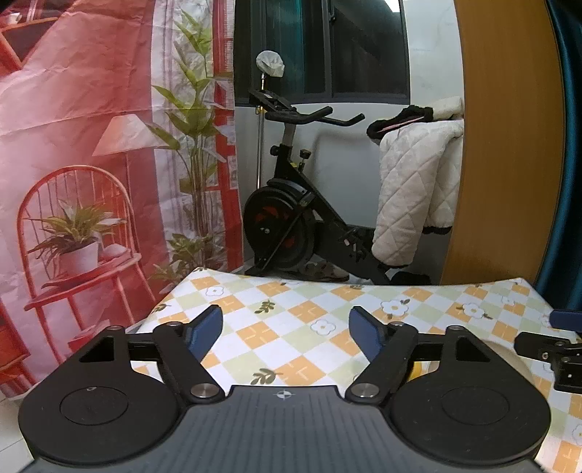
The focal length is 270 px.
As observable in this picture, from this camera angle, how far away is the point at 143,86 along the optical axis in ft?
2.224

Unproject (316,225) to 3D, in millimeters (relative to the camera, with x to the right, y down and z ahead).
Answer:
(154, -105, 1323)

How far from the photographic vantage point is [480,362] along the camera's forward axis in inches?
2.40

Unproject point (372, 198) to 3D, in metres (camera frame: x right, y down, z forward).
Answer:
(0.456, -0.252, 1.355)

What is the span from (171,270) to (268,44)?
158.6 cm

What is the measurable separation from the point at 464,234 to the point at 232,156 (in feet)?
2.989

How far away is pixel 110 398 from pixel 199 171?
1.015 metres

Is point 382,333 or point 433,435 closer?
point 433,435

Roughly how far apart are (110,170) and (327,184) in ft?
3.664

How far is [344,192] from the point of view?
56.78 inches

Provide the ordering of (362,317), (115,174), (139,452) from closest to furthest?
(139,452)
(362,317)
(115,174)

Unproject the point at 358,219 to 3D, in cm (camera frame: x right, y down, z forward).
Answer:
(39.9, -14.4, 143.7)

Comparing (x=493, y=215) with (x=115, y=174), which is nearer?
(x=493, y=215)

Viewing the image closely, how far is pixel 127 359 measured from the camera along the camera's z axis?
0.223 ft

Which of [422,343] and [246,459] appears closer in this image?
[246,459]

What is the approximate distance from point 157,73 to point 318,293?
84.8 centimetres

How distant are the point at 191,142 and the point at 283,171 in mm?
512

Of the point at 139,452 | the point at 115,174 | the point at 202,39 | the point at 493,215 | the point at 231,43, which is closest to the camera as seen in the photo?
the point at 139,452

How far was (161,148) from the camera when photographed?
812 mm

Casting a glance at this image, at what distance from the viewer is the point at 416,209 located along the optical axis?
2.626ft

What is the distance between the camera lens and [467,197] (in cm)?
59.6

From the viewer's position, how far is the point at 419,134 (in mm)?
768

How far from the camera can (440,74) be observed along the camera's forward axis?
0.917 metres
